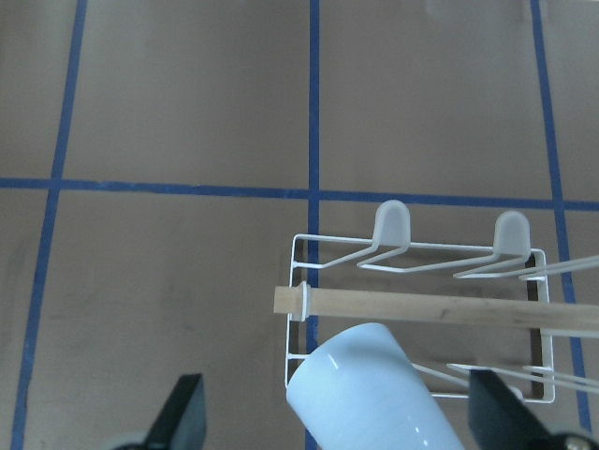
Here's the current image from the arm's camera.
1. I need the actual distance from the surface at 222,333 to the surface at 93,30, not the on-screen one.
About 326 mm.
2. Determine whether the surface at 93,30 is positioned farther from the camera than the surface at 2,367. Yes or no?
Yes.
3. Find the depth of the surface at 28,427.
353 mm or so.
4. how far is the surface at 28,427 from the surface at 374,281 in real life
I get 313 mm.
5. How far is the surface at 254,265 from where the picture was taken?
That's 390 mm.
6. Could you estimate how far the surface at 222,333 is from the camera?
Maybe 376 mm.
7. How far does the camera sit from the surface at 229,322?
378 mm or so.
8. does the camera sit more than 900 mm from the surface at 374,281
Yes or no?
No.
